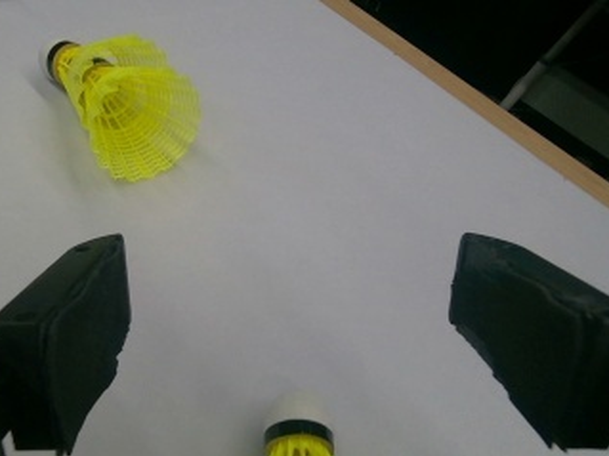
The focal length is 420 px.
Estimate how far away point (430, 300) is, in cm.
24.0
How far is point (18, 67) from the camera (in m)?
0.261
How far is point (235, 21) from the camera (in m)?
0.373
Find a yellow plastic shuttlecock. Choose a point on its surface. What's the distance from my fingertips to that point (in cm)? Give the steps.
Where the fingertips would meet: at (285, 260), depth: about 11.2 cm
Yellow plastic shuttlecock: at (134, 100), depth: about 24.3 cm
Ahead = object depth - fingertip depth = 24.3 - 11.2 = 13.1 cm
Right of the fingertips: about -7.8 cm
Down from the fingertips: about -8.5 cm
Total distance = sqrt(ahead^2 + right^2 + down^2) = sqrt(13.1^2 + (-7.8)^2 + (-8.5)^2) = 17.5 cm
